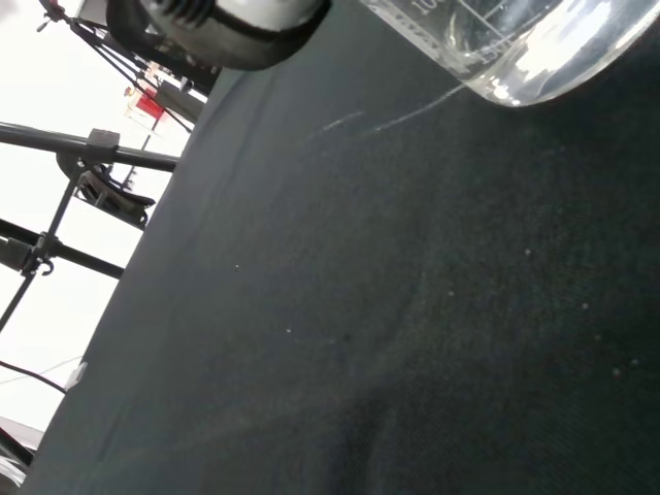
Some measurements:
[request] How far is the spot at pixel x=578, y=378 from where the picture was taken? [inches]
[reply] It's 4.0 inches away.
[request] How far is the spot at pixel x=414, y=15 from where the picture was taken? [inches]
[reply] It's 5.1 inches away.
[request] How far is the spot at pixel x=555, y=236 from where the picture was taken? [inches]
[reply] It's 4.8 inches away.
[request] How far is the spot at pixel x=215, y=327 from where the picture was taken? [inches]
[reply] It's 10.9 inches away.
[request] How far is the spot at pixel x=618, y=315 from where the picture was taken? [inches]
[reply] It's 3.9 inches away.
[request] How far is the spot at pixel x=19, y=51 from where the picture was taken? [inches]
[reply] It's 188.1 inches away.
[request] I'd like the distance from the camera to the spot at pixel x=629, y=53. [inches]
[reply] Roughly 5.1 inches.
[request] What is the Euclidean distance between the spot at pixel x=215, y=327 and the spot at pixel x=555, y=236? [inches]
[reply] 7.3 inches or so.
